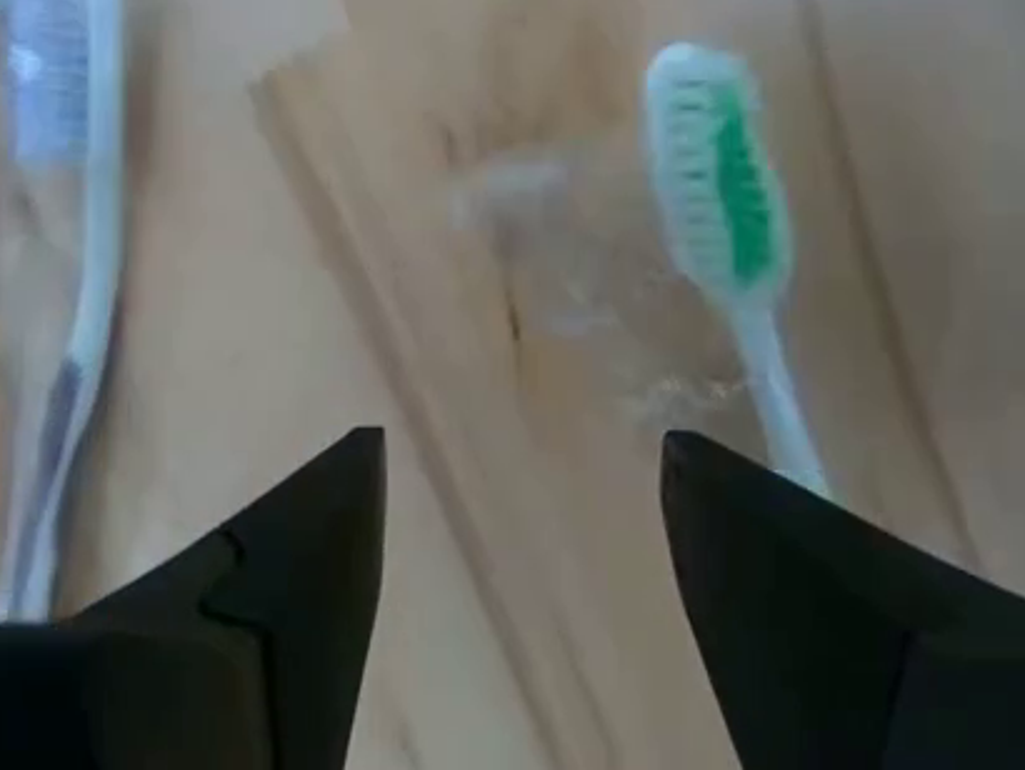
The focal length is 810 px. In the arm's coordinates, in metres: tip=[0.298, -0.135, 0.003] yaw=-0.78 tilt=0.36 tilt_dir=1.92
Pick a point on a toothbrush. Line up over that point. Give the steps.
Toothbrush: at (716, 183)
Spot straight below the gripper: (550, 424)
Offset right in the picture ~ 0.022 m
Offset up in the picture ~ 0.037 m
Picture right, in the arm's axes = (cos(yaw), sin(yaw)) = (cos(-0.78), sin(-0.78)) = (0.711, -0.703)
Picture up, in the arm's axes = (-sin(yaw), cos(yaw)) = (0.703, 0.711)
Move = offset right * picture right + offset up * picture up = 0.022 * (0.711, -0.703) + 0.037 * (0.703, 0.711) = (0.042, 0.011) m
Goal = tip + move = (0.298, -0.135) + (0.042, 0.011) = (0.340, -0.124) m
Length of the move = sqrt(0.042**2 + 0.011**2) = 0.043 m
Lined up before the move (within 0.02 m)? 0.043 >= 0.02, so no
